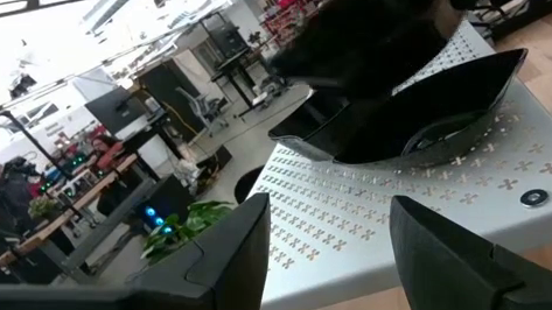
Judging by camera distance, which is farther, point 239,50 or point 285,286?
point 239,50

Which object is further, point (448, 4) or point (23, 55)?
point (23, 55)

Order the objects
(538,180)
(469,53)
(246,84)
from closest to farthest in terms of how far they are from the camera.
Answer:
(538,180) → (469,53) → (246,84)

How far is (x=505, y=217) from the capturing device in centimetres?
15.8

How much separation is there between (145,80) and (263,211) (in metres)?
4.37

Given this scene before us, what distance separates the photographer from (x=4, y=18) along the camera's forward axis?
2897mm

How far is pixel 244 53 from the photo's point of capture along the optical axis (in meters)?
4.40

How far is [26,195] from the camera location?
10.009ft

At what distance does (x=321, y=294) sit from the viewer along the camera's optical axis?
21.1 centimetres

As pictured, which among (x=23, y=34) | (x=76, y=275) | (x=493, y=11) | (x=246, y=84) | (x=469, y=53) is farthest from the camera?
(x=246, y=84)

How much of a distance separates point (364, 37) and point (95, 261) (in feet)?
11.47

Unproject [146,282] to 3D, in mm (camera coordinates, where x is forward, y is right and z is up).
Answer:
(60, -20, -20)

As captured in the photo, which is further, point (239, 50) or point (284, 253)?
point (239, 50)

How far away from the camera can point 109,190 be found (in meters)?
3.34

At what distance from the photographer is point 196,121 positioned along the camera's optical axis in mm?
4334

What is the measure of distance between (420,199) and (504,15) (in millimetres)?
612

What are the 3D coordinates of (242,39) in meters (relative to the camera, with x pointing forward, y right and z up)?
(4.364, -0.382, 1.337)

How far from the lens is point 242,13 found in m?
4.33

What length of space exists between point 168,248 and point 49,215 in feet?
9.89

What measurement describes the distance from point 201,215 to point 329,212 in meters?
0.20

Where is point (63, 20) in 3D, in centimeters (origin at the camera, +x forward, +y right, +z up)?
(383.8, -209.2, 133.4)

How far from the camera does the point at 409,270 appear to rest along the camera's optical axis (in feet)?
0.30

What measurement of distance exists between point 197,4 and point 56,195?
2.47 metres
